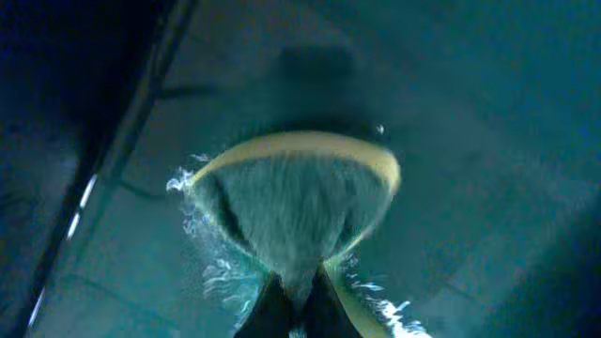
Range to the yellow-green sponge at (292, 211) in cm? Reply in plain English. If something is missing from the image, reply null.
Answer: The yellow-green sponge at (292, 211) appears at a camera distance of 8.7 cm.
